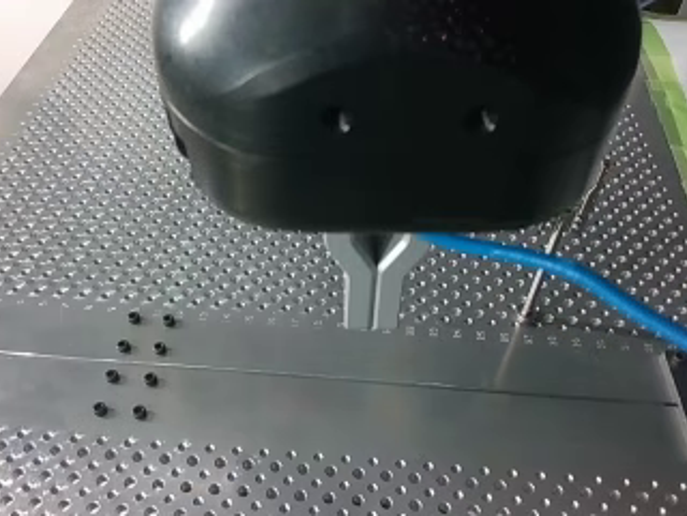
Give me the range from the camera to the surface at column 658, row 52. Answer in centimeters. 92.1 centimeters
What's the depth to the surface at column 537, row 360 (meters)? 0.543 meters
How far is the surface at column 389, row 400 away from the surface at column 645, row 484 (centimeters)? 19.0 centimeters
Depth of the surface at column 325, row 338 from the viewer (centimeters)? 54.9 centimeters
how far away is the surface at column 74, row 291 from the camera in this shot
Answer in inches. 22.6 inches
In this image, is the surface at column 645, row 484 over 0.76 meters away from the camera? no
